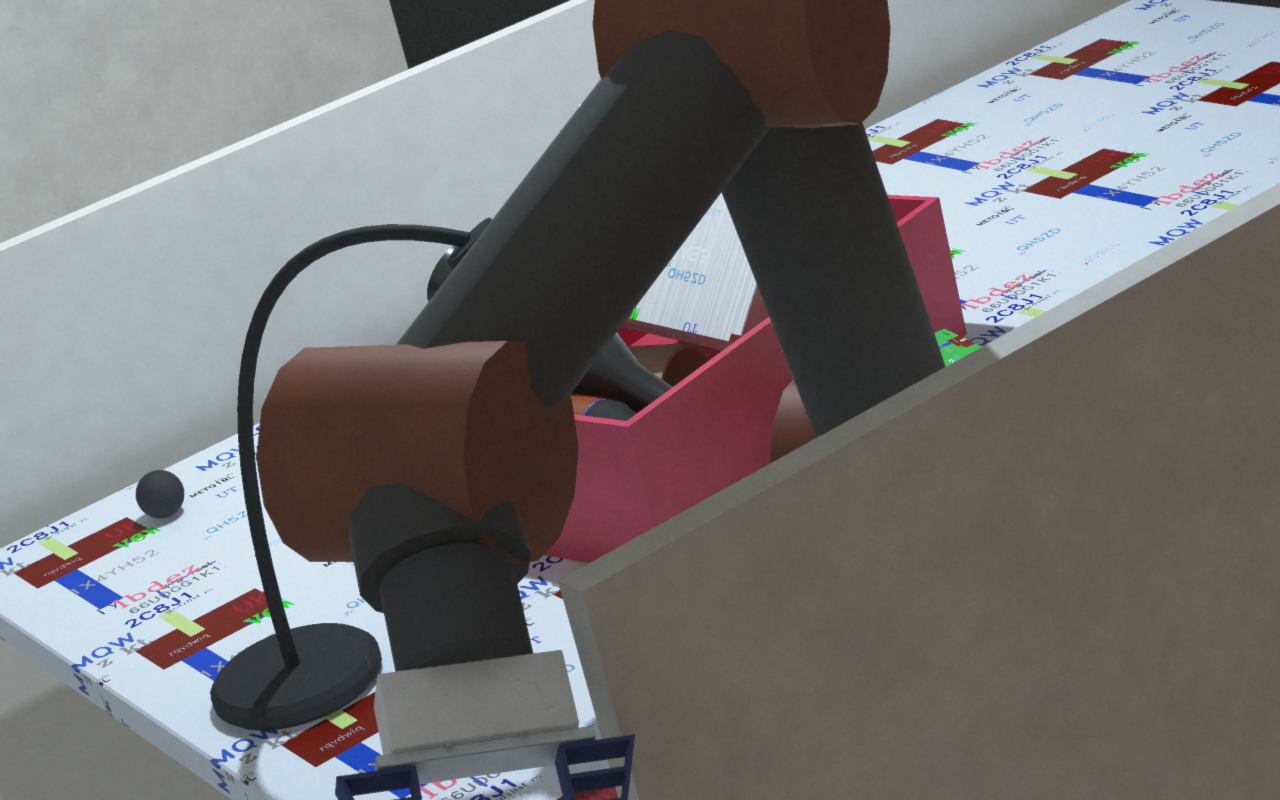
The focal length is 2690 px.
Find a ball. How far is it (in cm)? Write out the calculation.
Position in the image: (160, 494)
Opposite edges: (143, 477), (176, 510)
Size in the image = √((176 - 143)² + (510 - 477)²) = 47 px
Real size ≈ 3.9 cm
Distance = focal length × real size / size in the image = 2690 × 3.9 / 47 = 223.2 cm
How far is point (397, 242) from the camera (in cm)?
244.0
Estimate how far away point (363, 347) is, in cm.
131.5
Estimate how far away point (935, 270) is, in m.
2.127
